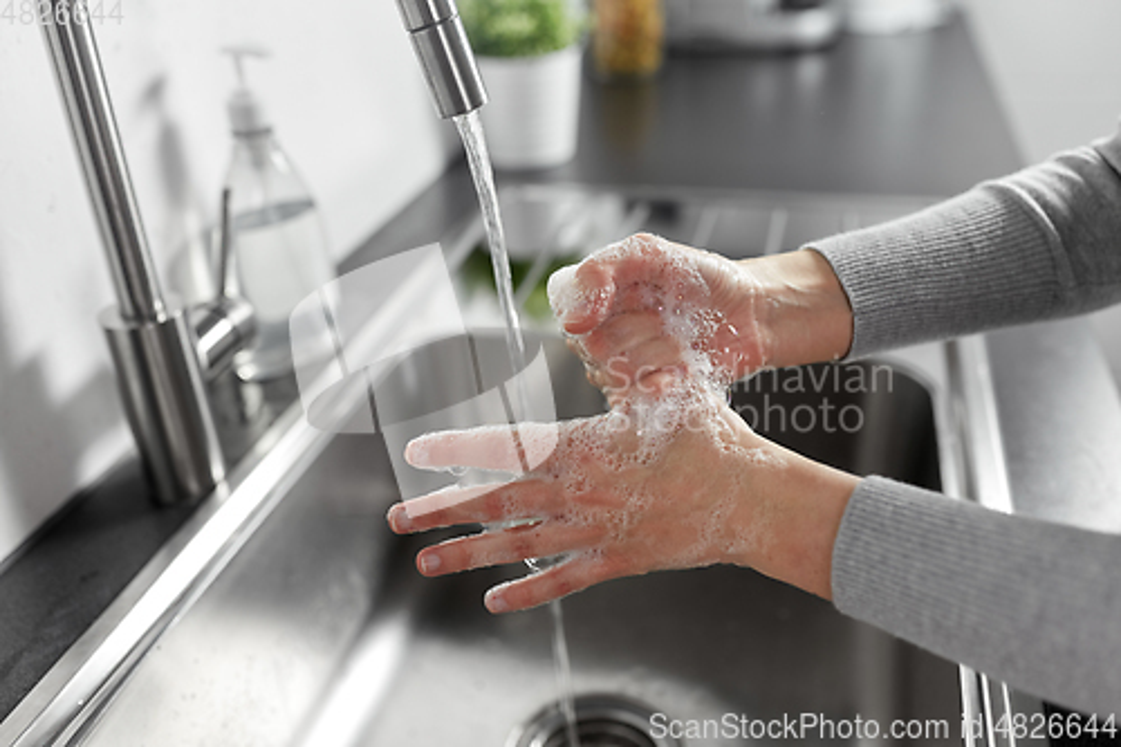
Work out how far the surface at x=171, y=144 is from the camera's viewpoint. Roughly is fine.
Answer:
87 cm.
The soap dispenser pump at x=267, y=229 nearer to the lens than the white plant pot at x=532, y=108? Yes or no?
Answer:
Yes
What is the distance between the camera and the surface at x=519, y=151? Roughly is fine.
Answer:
Roughly 122 cm.
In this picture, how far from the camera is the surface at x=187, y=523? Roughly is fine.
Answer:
Looks like 80 cm.
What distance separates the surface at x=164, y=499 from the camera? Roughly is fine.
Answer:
The depth is 81 cm.
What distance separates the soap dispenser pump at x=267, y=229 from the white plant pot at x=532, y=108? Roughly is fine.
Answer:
37 cm
